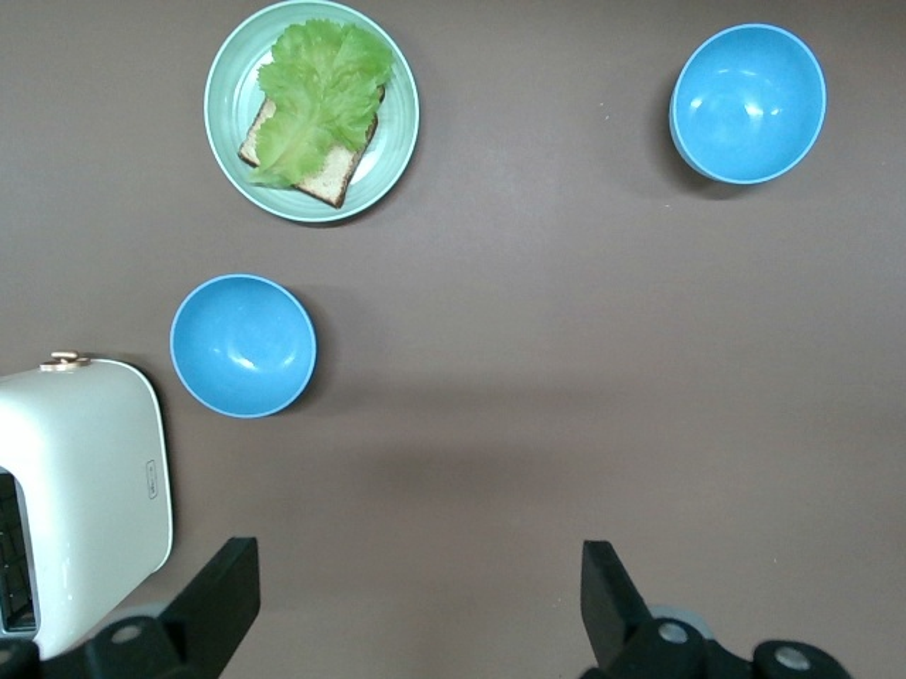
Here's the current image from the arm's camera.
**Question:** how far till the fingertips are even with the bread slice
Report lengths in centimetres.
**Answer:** Approximately 36.9cm

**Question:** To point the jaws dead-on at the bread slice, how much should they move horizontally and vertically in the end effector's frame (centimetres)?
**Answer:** Left: 11.1cm; up: 18.2cm

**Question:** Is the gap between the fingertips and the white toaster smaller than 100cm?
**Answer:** Yes

